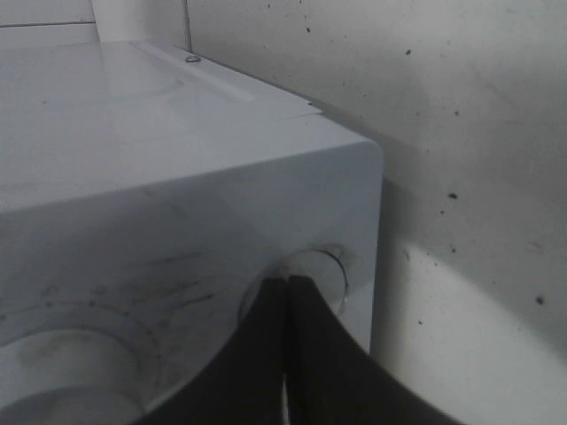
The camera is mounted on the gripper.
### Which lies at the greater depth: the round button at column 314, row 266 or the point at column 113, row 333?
the round button at column 314, row 266

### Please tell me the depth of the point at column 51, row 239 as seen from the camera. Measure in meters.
approx. 0.090 m

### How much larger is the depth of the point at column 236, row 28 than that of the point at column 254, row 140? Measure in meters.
approx. 0.126 m

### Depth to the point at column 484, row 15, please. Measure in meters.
approx. 0.107 m

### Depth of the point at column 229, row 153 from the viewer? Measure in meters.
approx. 0.111 m

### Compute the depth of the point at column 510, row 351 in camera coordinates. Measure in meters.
approx. 0.120 m

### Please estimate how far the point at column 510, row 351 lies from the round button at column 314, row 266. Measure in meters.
approx. 0.057 m

